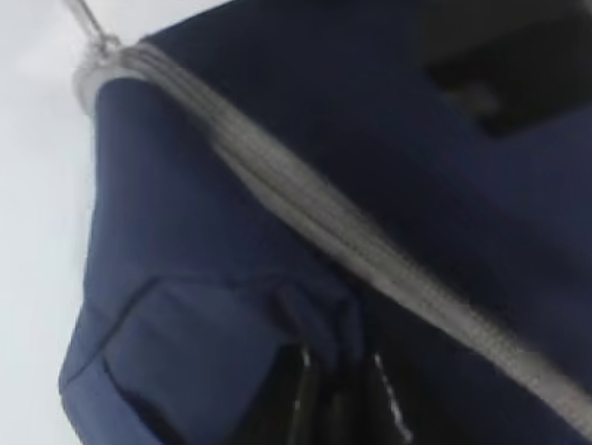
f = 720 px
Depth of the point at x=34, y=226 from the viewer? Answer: 0.356 meters
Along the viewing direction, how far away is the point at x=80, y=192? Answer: 0.358 meters
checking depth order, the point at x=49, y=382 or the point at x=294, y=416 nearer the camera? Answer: the point at x=294, y=416
